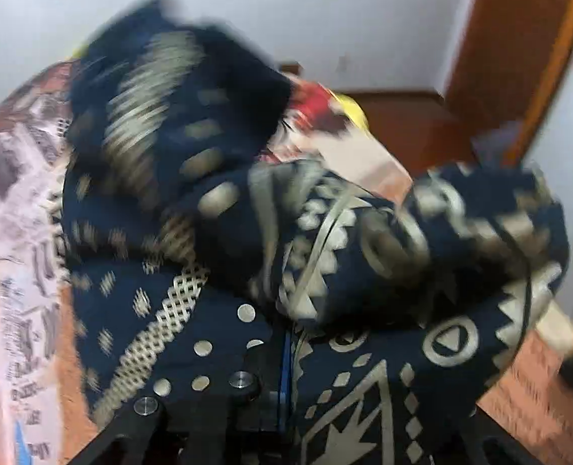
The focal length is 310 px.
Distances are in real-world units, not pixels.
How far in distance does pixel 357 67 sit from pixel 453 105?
0.77 meters

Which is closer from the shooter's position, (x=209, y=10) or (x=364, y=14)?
(x=209, y=10)

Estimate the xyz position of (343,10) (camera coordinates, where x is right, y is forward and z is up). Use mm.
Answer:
(272, 1292, 1167)

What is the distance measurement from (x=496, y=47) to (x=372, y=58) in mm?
809

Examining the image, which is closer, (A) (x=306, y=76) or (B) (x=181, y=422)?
(B) (x=181, y=422)

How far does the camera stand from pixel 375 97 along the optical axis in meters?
1.81

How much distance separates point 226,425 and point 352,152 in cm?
36.9

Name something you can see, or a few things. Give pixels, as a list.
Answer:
- printed bedspread (4, 241)

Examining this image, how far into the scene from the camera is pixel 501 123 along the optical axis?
4.817 ft

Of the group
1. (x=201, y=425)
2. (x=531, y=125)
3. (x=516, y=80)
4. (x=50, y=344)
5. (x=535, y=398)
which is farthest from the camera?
(x=516, y=80)

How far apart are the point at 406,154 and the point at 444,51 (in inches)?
41.18

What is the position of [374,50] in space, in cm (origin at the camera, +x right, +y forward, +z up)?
(50.2, 154.9, 108.9)

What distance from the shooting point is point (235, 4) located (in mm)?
1106

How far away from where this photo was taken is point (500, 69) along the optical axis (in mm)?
1335

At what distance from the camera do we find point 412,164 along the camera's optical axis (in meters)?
1.38

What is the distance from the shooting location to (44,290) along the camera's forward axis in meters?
0.25

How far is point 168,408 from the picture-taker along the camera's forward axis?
0.07 meters

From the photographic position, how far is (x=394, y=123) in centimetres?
162.2
